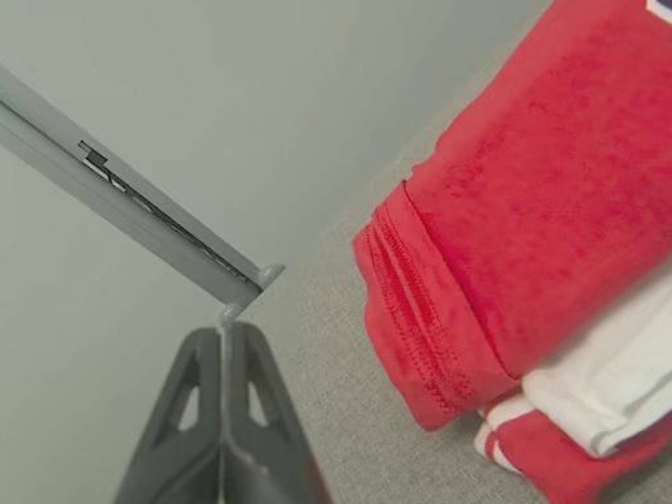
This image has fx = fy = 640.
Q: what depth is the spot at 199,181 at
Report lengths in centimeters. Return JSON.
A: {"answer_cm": 71.9}
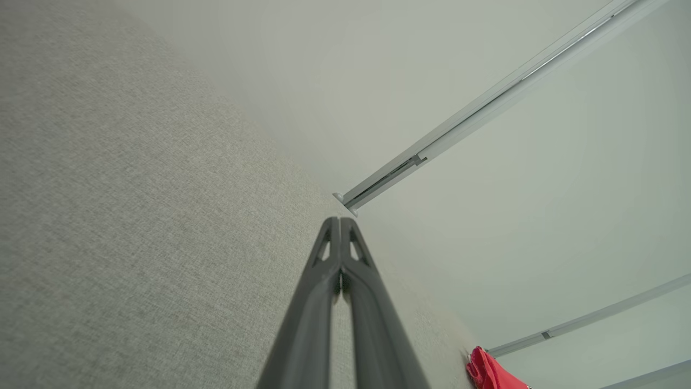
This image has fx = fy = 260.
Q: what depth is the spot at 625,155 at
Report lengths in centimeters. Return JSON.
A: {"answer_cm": 70.6}
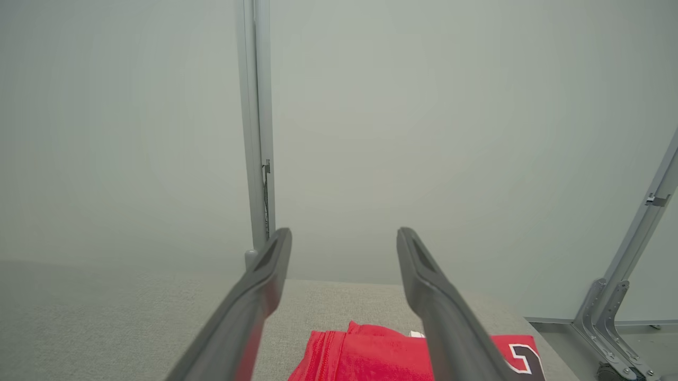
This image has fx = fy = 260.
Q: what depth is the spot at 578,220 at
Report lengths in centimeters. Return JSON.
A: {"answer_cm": 67.0}
